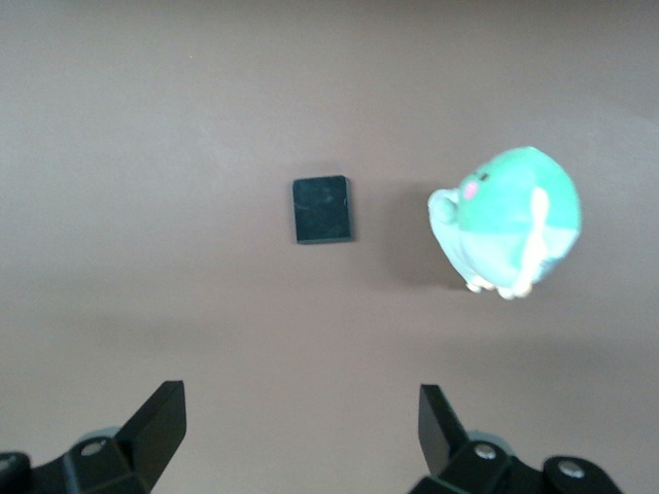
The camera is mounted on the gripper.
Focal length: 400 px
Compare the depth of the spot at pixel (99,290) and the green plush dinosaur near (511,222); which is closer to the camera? green plush dinosaur near (511,222)
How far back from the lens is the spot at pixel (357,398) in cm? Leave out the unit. 54.6
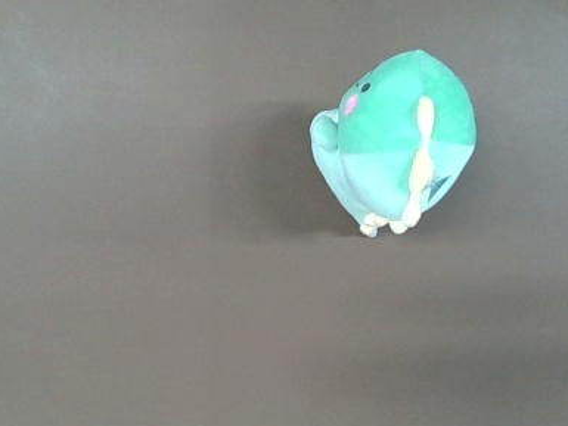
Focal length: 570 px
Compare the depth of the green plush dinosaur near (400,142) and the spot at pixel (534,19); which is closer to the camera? green plush dinosaur near (400,142)
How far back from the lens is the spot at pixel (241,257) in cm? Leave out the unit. 60.7
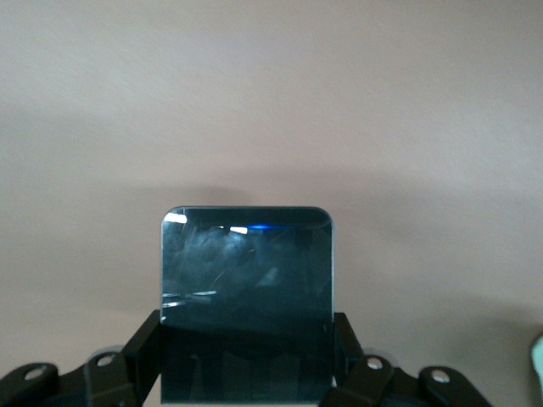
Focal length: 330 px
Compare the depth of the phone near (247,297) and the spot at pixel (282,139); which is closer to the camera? phone near (247,297)
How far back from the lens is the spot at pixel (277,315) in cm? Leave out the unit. 13.8
